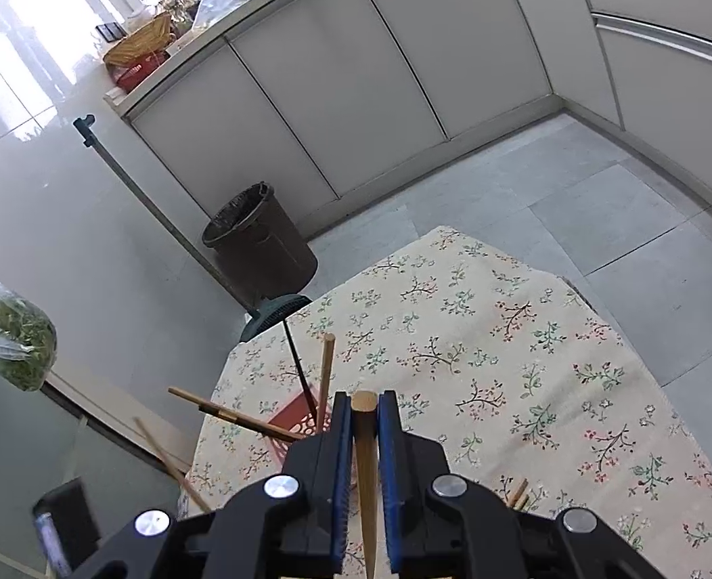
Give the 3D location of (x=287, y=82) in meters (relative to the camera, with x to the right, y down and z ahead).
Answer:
(-0.201, -0.601, 1.095)

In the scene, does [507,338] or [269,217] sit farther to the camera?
[269,217]

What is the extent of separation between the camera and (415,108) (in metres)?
1.18

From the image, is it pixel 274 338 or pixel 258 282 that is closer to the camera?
pixel 274 338

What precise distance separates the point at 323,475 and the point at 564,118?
4.707 ft

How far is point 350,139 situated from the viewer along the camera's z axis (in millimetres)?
1231

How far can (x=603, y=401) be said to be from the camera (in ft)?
1.11

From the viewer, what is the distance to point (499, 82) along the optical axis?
1.14m

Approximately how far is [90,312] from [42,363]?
416mm

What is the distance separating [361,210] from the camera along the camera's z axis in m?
1.40

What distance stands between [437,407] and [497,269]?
20.9cm

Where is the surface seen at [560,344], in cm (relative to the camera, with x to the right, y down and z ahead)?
(22.1, 5.8, 41.2)

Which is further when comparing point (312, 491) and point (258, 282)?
point (258, 282)

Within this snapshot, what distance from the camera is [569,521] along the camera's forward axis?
6.3 centimetres

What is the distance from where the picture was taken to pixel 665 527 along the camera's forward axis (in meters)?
0.23

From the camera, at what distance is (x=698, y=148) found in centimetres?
57.6

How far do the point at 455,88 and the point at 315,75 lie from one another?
0.42m

